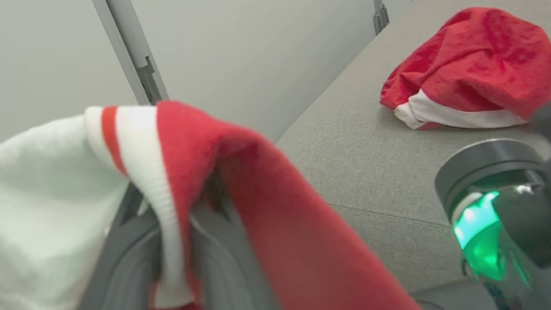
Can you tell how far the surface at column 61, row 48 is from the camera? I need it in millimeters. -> 563 mm.
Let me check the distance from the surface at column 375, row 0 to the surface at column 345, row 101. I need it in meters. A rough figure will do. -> 1.08 m.
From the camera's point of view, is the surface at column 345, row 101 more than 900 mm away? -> Nope.
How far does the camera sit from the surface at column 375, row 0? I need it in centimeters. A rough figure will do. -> 157 cm.
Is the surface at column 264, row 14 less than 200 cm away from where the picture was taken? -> Yep.
